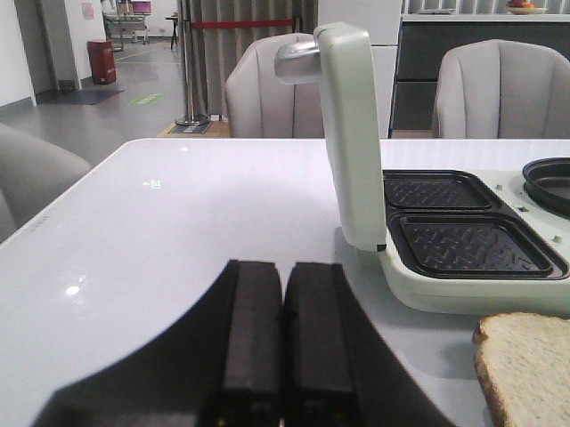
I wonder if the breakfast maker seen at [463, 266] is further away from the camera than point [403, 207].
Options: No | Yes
No
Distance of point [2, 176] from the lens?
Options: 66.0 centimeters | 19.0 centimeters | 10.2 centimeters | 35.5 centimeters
66.0 centimeters
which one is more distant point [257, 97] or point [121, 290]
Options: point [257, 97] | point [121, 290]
point [257, 97]
